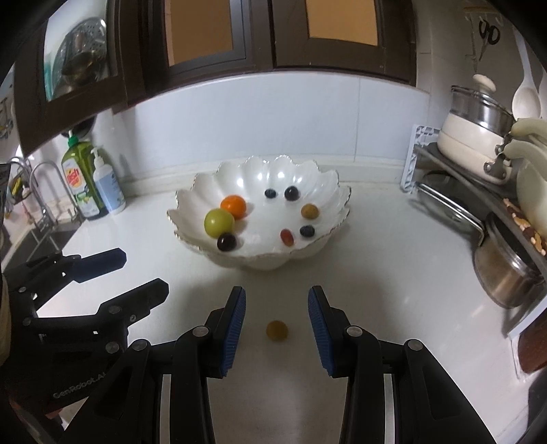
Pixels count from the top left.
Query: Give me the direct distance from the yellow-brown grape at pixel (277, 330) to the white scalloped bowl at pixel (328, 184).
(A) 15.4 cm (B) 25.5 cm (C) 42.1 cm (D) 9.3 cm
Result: (B) 25.5 cm
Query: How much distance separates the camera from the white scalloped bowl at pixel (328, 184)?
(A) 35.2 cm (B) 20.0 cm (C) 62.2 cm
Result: (A) 35.2 cm
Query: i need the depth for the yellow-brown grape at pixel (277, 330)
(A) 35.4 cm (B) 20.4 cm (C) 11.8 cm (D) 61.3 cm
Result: (B) 20.4 cm
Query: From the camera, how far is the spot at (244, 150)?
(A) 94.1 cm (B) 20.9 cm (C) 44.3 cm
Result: (C) 44.3 cm
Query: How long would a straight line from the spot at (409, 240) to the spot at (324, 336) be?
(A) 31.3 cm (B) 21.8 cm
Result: (A) 31.3 cm
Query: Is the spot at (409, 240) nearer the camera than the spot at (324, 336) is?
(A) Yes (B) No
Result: (B) No
